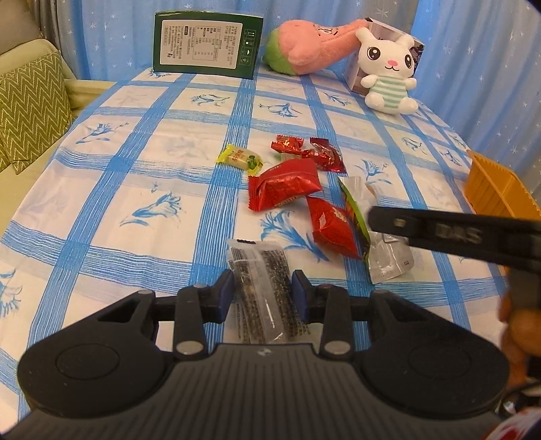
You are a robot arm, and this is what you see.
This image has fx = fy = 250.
| the pink plush seen at (311, 46) or the silver pouch in front | The silver pouch. |
| real distance the green box seen at (206, 44) to the blue-checked tablecloth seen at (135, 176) | 32 centimetres. |
| farther one between the white bunny plush seen at (389, 71) and the yellow-green candy | The white bunny plush. |
| the blue-checked tablecloth distance from viewpoint | 23 centimetres. |
